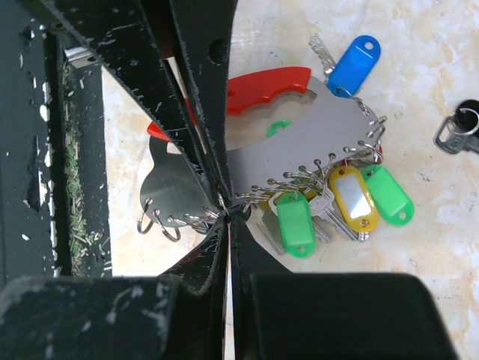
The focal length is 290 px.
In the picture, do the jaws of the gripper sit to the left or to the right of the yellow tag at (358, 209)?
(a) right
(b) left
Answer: b
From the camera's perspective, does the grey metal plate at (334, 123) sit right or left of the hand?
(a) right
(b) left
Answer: a
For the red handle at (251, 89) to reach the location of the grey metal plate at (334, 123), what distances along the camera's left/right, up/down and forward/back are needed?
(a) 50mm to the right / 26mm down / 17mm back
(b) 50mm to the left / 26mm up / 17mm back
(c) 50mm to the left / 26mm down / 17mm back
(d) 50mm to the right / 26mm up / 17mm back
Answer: a
